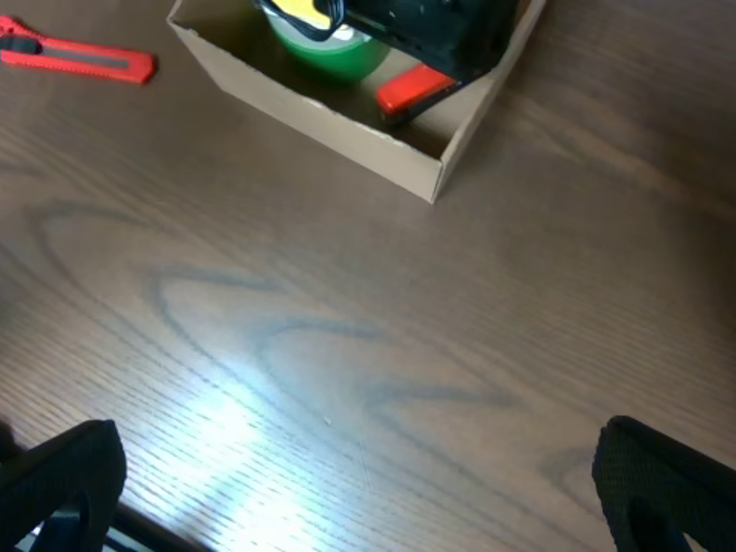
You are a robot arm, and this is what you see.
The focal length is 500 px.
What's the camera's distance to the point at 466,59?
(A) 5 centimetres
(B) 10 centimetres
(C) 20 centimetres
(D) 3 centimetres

(C) 20 centimetres

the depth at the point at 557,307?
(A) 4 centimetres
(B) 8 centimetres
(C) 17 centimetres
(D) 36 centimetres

(D) 36 centimetres

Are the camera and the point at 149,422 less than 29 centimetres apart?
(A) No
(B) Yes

(A) No

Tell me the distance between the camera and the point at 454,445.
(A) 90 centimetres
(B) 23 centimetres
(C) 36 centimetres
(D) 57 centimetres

(C) 36 centimetres

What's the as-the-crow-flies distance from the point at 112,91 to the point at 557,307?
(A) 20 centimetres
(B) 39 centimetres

(B) 39 centimetres

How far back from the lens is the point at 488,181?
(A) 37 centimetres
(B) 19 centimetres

(A) 37 centimetres

